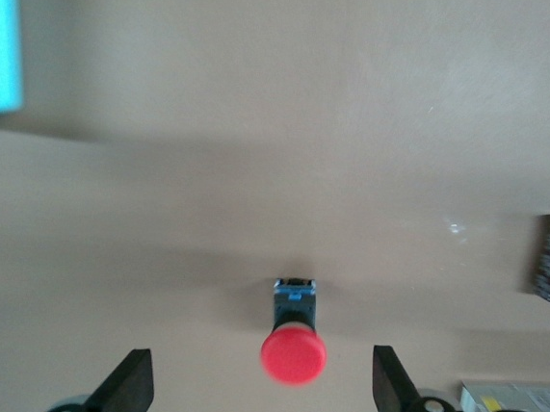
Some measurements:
Can you tell how far the point at 424,408 is from the camera?
Answer:
Approximately 10.1 cm
Can you tell how far the point at 184,161 is from the camera?
Answer:
Approximately 26.3 cm
Can you tell how far the red button located at 294,344 is from the camera?
Answer:
Approximately 21.3 cm
Can you tell how far the point at 383,289 is from the camera?
Answer:
Approximately 28.1 cm
Can you tell how far the point at 501,25 is from the camera?
Answer:
Approximately 23.5 cm
Can you tell how far the point at 124,337 is from the camera?
Answer:
Approximately 29.7 cm
What's the depth to the point at 299,49?
Answer:
Approximately 24.3 cm
Less than 16 cm from the camera: is that where the point at 537,57 is?
Answer:
No
